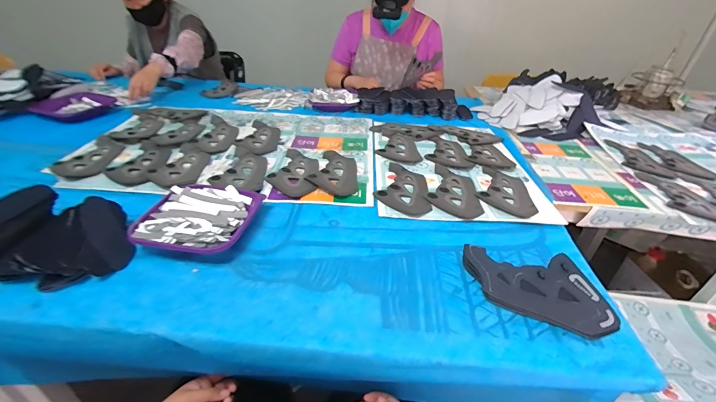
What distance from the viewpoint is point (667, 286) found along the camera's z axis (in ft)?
3.888

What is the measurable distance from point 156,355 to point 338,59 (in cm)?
138.7

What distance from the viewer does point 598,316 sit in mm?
486

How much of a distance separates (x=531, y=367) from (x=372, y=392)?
0.229m

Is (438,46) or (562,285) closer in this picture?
(562,285)

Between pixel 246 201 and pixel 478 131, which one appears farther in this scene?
pixel 478 131

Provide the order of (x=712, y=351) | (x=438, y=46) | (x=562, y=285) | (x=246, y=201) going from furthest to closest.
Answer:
(x=438, y=46)
(x=712, y=351)
(x=246, y=201)
(x=562, y=285)

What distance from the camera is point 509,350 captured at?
0.455m

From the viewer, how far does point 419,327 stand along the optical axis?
0.477 metres

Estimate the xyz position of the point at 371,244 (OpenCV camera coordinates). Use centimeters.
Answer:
(2.4, 8.0, 62.3)

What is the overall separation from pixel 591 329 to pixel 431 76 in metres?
1.096

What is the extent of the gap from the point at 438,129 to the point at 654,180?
582 mm

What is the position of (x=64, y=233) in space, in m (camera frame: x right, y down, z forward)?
(-0.451, 0.050, 0.518)

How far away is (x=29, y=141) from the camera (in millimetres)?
812

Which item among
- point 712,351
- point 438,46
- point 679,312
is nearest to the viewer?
point 712,351

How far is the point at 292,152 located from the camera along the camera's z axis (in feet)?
2.970

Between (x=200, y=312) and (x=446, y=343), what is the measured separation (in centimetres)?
34.4

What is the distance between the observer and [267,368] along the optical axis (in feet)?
1.508

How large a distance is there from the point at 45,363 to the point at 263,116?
0.818 metres

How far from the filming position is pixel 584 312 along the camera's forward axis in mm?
488

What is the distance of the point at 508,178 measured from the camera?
0.834 m

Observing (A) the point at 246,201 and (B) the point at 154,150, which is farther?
(B) the point at 154,150

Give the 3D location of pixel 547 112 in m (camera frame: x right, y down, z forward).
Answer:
(0.660, -0.309, 1.178)
